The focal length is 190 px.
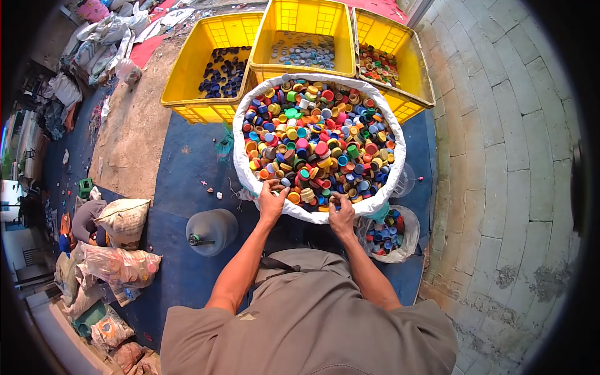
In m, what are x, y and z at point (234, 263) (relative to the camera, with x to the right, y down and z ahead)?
(-0.138, 0.176, 0.410)

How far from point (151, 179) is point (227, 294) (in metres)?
1.586

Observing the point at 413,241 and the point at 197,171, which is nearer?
the point at 413,241

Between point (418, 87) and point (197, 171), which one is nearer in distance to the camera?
point (418, 87)

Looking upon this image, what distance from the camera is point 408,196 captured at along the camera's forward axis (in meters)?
1.371

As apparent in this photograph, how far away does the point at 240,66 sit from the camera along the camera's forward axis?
0.968m

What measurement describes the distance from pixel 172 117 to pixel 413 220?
6.809 feet

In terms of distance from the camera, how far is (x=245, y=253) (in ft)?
1.422

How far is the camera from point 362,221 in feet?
4.396

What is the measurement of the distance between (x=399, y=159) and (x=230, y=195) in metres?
1.174

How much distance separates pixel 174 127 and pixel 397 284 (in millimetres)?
2429

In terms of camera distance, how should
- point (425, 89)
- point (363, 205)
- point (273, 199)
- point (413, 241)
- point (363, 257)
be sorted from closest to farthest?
point (363, 257)
point (273, 199)
point (363, 205)
point (425, 89)
point (413, 241)

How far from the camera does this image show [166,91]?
680 mm

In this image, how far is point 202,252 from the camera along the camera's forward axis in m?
1.013

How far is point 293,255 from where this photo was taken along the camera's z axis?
48.9 centimetres

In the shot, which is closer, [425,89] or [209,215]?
[425,89]

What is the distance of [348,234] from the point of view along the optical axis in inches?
19.15

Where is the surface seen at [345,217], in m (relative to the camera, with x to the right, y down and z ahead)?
(0.138, 0.078, 0.496)

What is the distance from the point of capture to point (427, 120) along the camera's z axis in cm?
149.8

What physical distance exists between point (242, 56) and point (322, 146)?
35.47 inches

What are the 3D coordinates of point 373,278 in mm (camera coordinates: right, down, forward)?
(195, 219, 403)

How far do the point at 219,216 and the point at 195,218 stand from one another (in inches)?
6.02

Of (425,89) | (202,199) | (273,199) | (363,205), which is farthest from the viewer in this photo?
(202,199)
